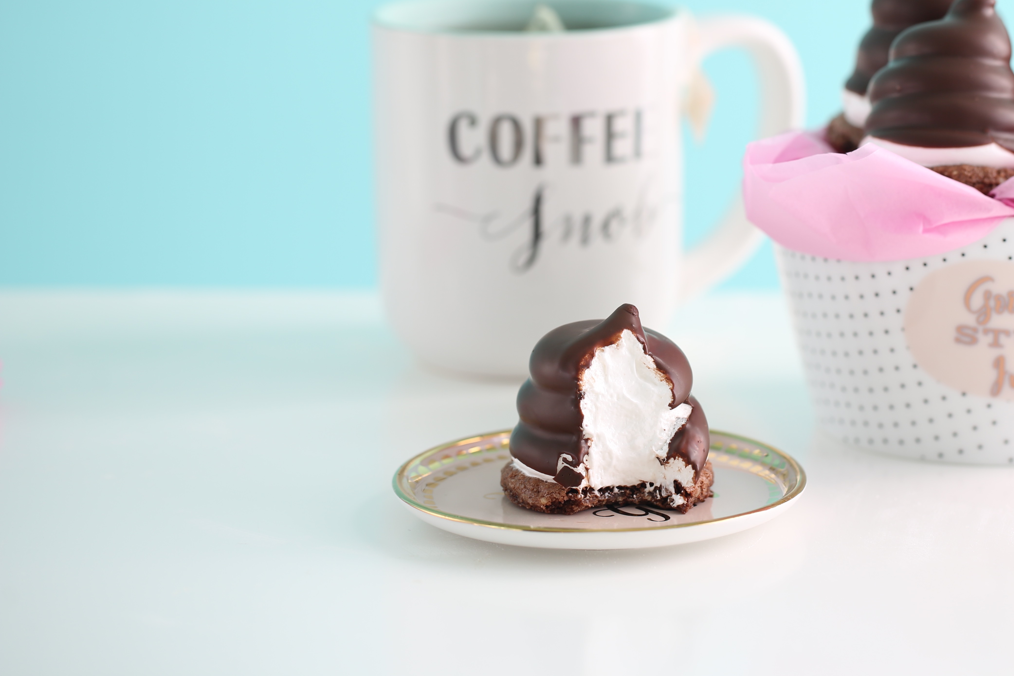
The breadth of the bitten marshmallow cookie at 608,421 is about 2 in.
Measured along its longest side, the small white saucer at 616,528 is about 4 in.
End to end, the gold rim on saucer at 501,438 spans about 4 in.
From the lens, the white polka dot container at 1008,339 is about 23 in away.
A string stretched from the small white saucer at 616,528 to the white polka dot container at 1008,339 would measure 5 in.
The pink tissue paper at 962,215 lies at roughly 22 in from the camera.
